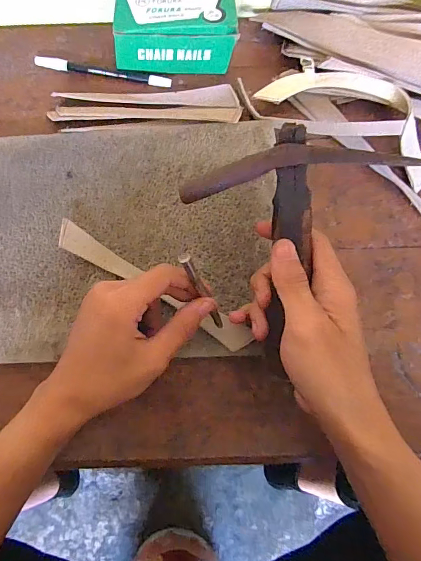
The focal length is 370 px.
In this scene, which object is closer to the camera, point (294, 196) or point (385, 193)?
point (294, 196)

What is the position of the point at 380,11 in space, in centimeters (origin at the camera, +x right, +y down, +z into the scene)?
(17.7, -29.2, 41.2)

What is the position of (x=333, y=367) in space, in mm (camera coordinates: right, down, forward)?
(69, 49, 239)

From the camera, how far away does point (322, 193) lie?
37.7 cm

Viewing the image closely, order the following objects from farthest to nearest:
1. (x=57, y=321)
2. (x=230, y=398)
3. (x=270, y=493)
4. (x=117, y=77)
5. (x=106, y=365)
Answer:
(x=270, y=493) → (x=117, y=77) → (x=230, y=398) → (x=57, y=321) → (x=106, y=365)

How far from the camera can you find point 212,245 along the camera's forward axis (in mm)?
333

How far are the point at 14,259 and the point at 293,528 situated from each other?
25.87 inches

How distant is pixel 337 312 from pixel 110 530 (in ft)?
2.018

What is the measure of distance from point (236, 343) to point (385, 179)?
222mm

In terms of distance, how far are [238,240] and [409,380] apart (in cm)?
18.2

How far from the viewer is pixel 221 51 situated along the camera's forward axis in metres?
0.362

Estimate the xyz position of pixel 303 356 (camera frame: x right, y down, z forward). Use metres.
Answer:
(0.052, 0.043, 0.240)

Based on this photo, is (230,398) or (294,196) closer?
(294,196)

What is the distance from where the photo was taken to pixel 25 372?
29.9 cm

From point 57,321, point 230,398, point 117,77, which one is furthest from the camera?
point 117,77

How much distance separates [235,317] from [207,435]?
10.1 centimetres

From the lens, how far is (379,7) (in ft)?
1.365

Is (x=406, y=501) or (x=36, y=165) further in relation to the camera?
(x=36, y=165)

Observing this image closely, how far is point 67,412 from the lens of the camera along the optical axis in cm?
23.9

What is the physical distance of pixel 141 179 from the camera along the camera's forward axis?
1.098 ft

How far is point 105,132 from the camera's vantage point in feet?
1.103

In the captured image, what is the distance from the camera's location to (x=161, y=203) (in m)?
0.333

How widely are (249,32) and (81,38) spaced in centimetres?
19.2
